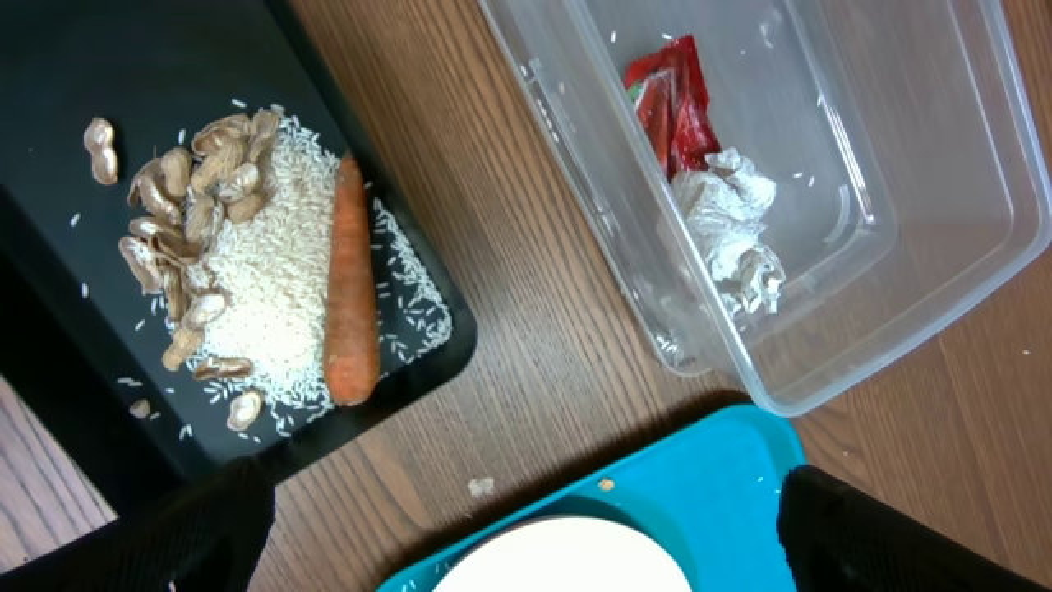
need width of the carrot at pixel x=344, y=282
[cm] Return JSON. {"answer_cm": 2.3}
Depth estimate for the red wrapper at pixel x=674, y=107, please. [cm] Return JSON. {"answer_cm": 28.7}
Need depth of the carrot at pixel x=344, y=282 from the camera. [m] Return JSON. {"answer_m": 0.271}
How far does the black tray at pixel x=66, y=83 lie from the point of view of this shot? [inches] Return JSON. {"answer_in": 9.9}
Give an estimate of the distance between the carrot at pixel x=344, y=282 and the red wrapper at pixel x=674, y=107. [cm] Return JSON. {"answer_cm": 19.7}
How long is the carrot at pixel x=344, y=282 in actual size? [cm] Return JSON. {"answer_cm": 12.8}
